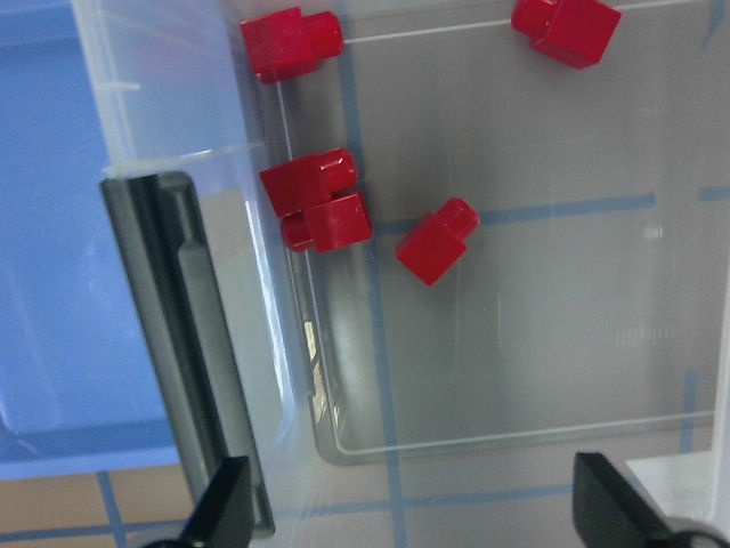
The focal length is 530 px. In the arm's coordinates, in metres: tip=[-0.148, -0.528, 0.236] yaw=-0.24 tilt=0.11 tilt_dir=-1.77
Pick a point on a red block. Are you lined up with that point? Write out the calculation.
Red block: pixel (429, 250)
Going straight down, the gripper lands at: (385, 284)
Offset right in the image: about 0.028 m
Offset up in the image: about 0.032 m
Image right, in the arm's axes = (cos(yaw), sin(yaw)) = (cos(-0.24), sin(-0.24)) = (0.971, -0.238)
Image up, in the arm's axes = (-sin(yaw), cos(yaw)) = (0.238, 0.971)
Move = offset right * image right + offset up * image up = 0.028 * (0.971, -0.238) + 0.032 * (0.238, 0.971) = (0.035, 0.024) m
Target = tip + move = (-0.148, -0.528) + (0.035, 0.024) = (-0.113, -0.504) m
Length of the move = sqrt(0.035^2 + 0.024^2) = 0.042 m
Lined up (within 0.02 m)? 0.042 >= 0.02, so no
